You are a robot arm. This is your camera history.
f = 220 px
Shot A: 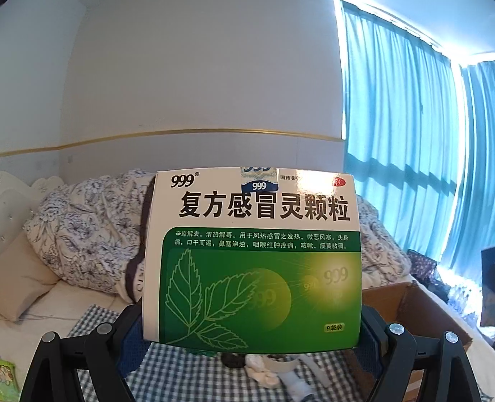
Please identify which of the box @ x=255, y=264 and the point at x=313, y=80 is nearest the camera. box @ x=255, y=264
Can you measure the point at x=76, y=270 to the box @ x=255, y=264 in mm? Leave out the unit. 797
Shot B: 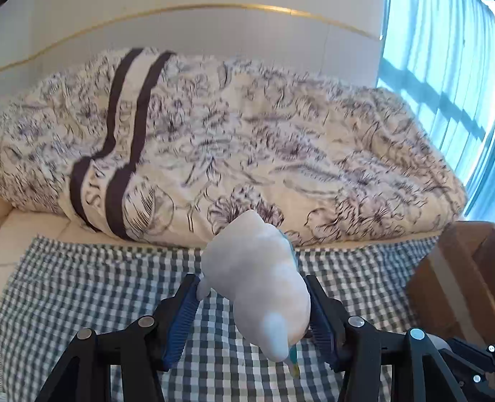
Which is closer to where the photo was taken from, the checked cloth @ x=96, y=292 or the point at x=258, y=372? point at x=258, y=372
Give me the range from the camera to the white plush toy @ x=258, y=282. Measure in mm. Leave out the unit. 84
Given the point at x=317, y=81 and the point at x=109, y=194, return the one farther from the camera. point at x=317, y=81
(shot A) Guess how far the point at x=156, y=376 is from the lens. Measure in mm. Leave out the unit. 353
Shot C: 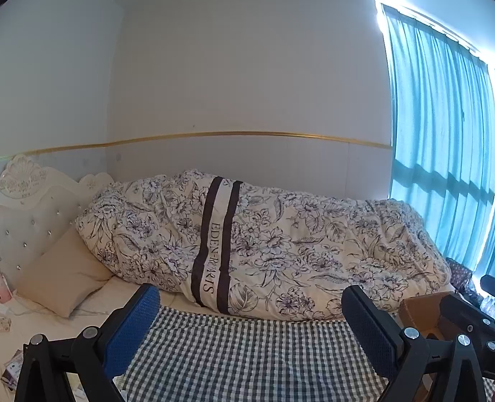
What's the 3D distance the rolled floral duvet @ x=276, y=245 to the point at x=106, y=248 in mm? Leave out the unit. 678
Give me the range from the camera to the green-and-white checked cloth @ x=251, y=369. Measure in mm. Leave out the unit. 426
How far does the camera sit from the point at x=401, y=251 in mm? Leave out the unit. 680
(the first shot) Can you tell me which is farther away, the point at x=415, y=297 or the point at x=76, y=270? point at x=76, y=270
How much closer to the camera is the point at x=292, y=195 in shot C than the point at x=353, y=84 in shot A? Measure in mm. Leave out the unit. 307
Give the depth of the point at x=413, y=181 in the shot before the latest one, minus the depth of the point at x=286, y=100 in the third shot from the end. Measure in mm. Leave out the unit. -864
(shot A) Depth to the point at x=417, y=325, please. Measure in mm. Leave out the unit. 395
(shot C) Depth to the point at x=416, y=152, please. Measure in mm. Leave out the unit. 1283
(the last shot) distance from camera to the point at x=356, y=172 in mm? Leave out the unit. 1307
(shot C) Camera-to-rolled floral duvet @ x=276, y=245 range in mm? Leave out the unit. 855
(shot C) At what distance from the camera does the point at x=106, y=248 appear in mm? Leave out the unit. 726
